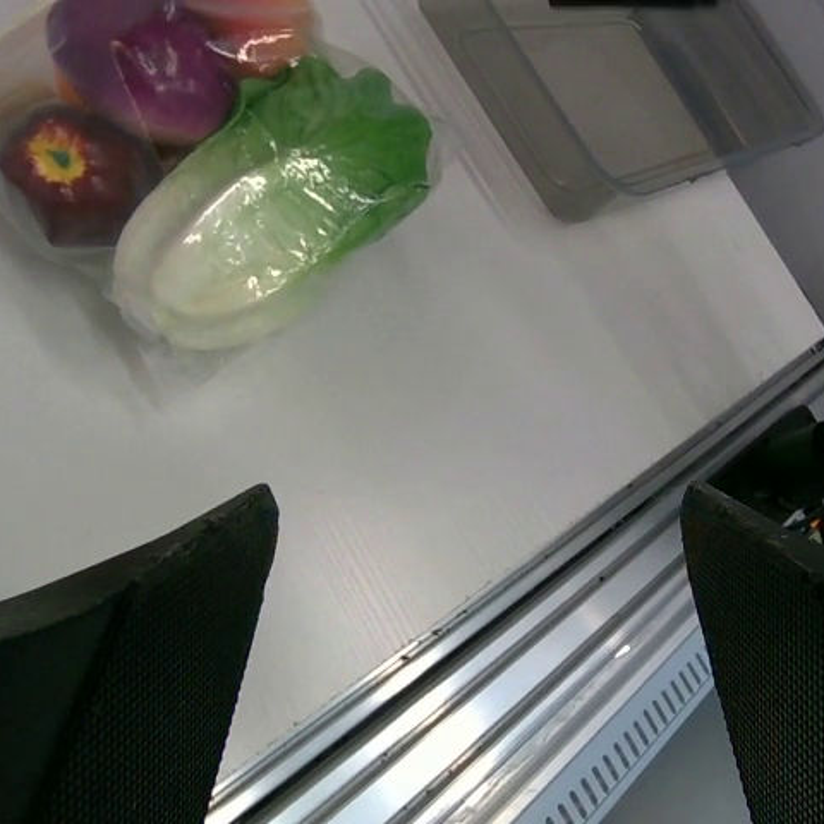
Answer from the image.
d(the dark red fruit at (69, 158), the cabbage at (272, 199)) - 86 mm
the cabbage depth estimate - 320 mm
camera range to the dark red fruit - 291 mm
